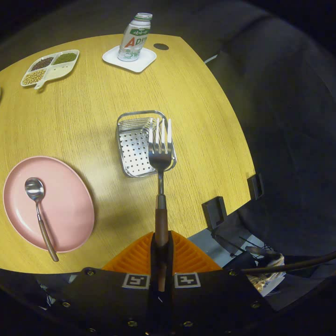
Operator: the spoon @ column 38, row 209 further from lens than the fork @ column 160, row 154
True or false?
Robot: true
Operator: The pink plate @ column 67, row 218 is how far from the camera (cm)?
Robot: 23.0
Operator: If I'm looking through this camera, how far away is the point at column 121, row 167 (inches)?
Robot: 11.1
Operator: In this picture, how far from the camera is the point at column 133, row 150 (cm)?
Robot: 29.0
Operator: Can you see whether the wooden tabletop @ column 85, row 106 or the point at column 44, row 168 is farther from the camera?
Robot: wooden tabletop @ column 85, row 106
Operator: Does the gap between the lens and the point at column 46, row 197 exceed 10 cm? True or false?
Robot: true
